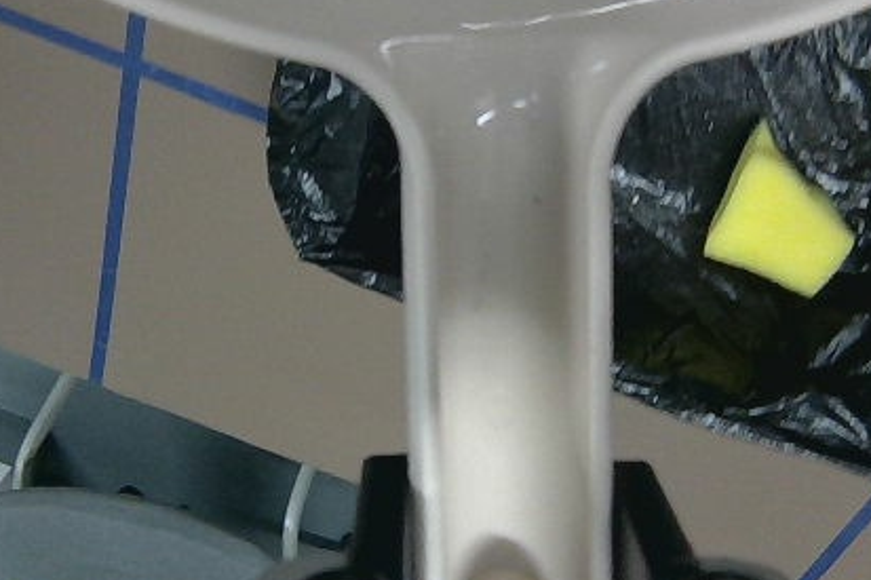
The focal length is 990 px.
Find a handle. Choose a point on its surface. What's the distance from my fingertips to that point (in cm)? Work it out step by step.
Where the fingertips would meet: at (512, 510), depth ≈ 15.9 cm
Handle: at (500, 127), depth ≈ 15.2 cm
Forward = object depth - fingertip depth = 15.2 - 15.9 = -0.7 cm
Right of the fingertips ≈ -0.2 cm
Down from the fingertips ≈ -6.1 cm
Straight-line distance = √(forward² + right² + down²) = √((-0.7)² + (-0.2)² + (-6.1)²) = 6.1 cm
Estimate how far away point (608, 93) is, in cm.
15.0
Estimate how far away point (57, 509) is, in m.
1.519
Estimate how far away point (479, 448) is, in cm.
15.1
